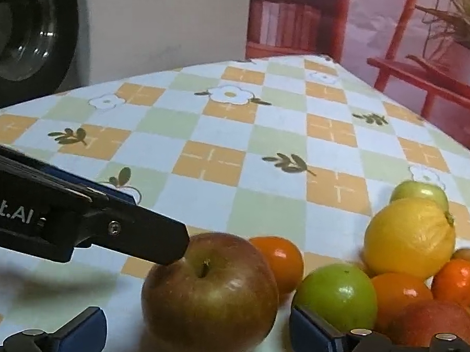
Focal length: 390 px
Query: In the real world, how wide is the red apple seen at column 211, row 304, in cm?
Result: 6.2 centimeters wide.
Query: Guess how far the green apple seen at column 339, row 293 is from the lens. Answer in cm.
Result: Around 18.7 centimeters.
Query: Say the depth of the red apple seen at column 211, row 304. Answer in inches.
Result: Estimated at 6.3 inches.
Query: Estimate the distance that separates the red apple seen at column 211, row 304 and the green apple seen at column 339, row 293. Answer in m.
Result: That's roughly 0.072 meters.
